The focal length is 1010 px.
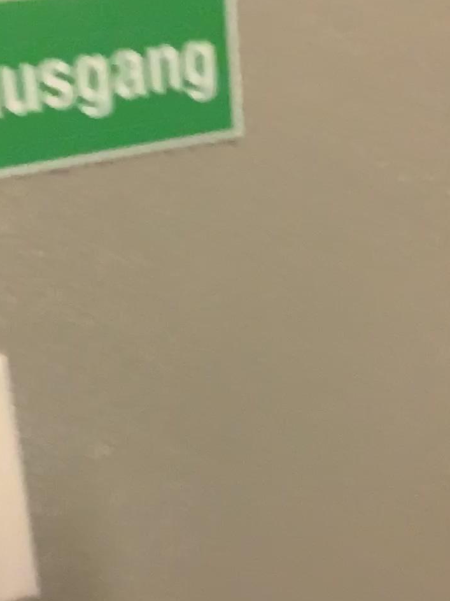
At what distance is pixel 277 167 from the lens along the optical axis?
0.79m

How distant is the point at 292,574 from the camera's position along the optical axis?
0.92 meters

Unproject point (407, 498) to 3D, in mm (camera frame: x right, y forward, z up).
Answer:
(169, 945, -184)

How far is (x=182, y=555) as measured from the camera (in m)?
0.85

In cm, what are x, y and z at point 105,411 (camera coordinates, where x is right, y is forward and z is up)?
(-9, 78, -9)

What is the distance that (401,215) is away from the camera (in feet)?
2.77

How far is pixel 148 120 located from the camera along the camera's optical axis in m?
0.72

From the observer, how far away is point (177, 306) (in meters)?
0.78

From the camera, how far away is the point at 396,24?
79 cm

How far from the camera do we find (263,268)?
2.64 ft

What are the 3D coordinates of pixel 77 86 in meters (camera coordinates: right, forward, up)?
(-0.10, 0.69, 0.15)

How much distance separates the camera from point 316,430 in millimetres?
875
